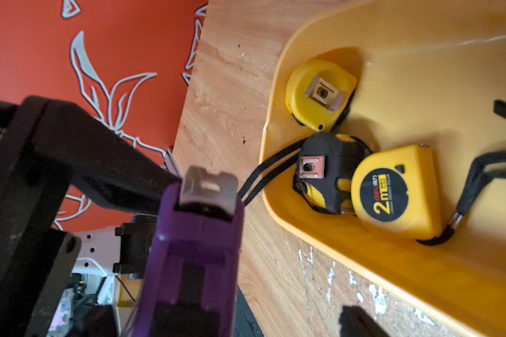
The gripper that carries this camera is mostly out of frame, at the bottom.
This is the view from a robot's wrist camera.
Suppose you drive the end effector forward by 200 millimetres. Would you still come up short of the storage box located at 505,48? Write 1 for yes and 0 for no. 0
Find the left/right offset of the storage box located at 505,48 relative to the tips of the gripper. Right 16.6 centimetres
